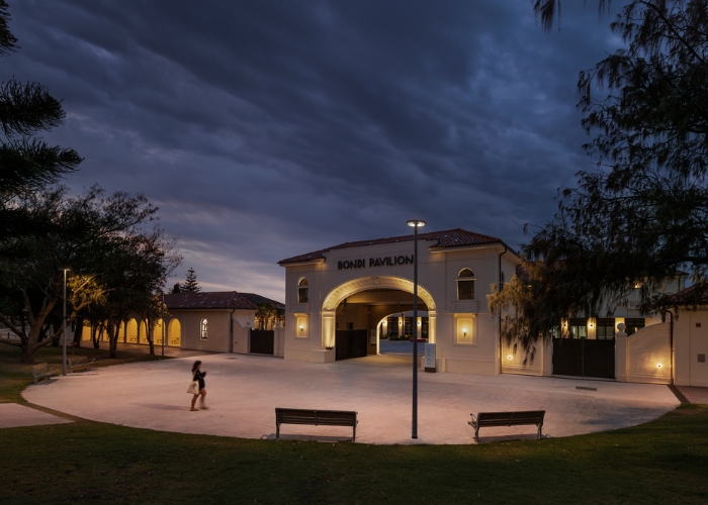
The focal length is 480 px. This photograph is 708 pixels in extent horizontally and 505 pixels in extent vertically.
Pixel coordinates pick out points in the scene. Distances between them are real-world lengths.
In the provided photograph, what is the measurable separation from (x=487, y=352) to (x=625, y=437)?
13.8 m

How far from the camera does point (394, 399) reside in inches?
684

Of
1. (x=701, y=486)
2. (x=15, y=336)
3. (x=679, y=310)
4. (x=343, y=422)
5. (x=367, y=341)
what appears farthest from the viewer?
(x=15, y=336)

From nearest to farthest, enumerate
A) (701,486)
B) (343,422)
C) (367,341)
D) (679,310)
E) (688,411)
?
(701,486), (343,422), (688,411), (679,310), (367,341)

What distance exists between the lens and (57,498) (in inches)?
255

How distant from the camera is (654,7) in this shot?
26.8ft

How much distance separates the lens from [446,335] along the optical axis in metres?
26.6

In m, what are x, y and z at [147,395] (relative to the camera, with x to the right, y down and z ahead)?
(-7.81, 5.40, 18.00)

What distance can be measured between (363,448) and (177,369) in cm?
2008

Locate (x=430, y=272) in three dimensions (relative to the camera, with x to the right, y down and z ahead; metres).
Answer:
(4.41, 1.14, 27.53)

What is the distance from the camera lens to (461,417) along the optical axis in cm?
1436

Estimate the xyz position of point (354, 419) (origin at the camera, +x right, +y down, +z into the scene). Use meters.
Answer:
(0.01, 3.93, 11.20)

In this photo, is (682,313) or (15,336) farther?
(15,336)

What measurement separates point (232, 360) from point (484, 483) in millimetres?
27237

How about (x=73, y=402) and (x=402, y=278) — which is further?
(x=402, y=278)

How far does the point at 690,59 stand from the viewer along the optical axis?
8.45m

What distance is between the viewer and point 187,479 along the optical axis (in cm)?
758

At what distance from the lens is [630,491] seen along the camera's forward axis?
7.27 meters

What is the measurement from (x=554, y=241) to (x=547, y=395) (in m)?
11.2

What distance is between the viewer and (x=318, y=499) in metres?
6.88

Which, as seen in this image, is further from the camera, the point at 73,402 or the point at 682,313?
the point at 682,313

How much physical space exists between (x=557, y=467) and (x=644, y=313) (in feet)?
15.0

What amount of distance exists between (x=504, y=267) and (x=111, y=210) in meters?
23.9
